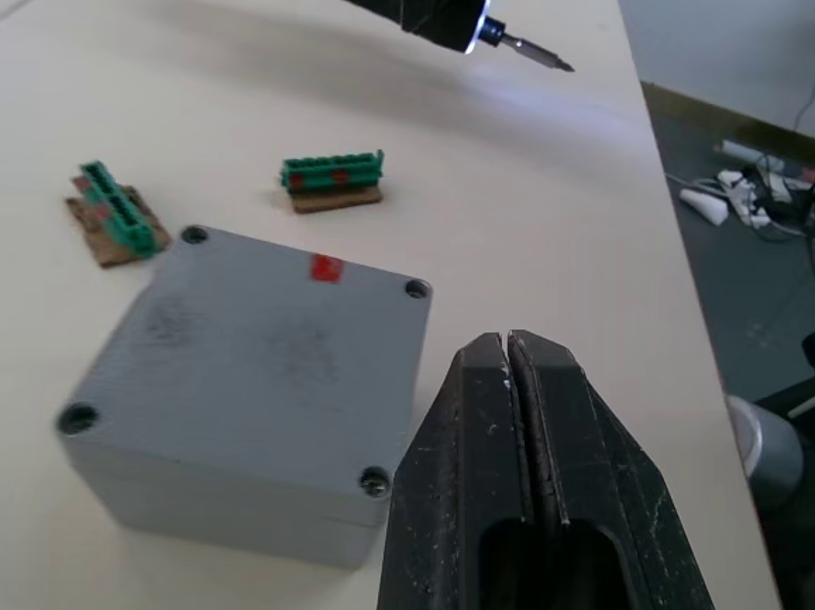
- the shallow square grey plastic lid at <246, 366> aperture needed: 2.7 in
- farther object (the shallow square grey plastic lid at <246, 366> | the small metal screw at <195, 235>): the small metal screw
